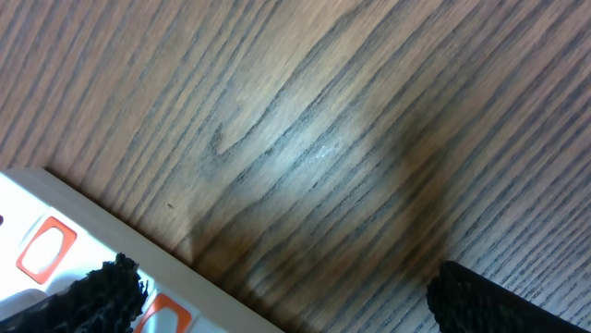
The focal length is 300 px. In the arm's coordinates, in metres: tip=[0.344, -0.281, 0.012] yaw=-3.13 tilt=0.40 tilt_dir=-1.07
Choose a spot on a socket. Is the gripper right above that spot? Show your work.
Socket: at (56, 242)
Going straight down, the gripper lands at: (302, 252)
Gap right in the picture ≈ -0.090 m
Gap up in the picture ≈ 0.004 m
Picture right, in the arm's axes = (cos(yaw), sin(yaw)) = (cos(-3.13), sin(-3.13)) = (-1.000, -0.012)
Picture up, in the arm's axes = (-sin(yaw), cos(yaw)) = (0.012, -1.000)
Move = gap right * picture right + gap up * picture up = -0.090 * (-1.000, -0.012) + 0.004 * (0.012, -1.000) = (0.090, -0.003) m
Target = tip + move = (0.344, -0.281) + (0.090, -0.003) = (0.434, -0.284) m
Length of the move = sqrt(0.090^2 + (-0.003)^2) = 0.090 m
Lined up (within 0.02 m)? 0.090 >= 0.02, so no
